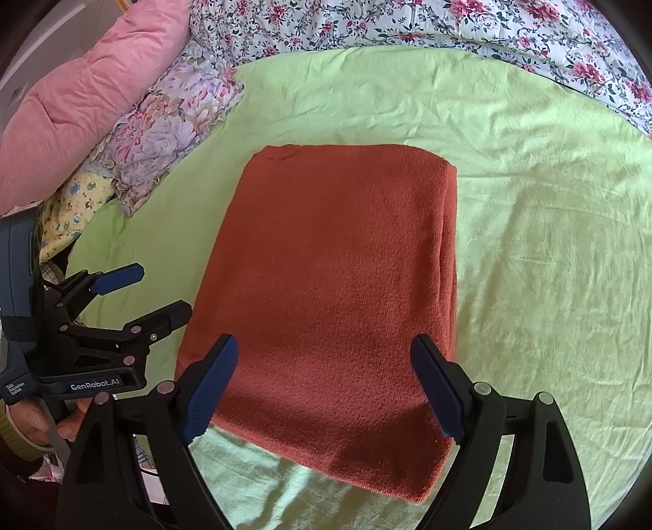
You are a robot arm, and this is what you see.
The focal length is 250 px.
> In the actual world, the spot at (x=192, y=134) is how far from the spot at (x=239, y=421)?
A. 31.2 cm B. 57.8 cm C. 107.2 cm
B
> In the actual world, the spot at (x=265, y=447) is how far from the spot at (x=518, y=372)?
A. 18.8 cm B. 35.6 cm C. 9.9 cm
A
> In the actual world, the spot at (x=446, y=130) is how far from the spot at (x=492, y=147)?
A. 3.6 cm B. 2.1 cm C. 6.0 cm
C
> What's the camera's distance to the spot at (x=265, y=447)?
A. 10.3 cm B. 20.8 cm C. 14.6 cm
C
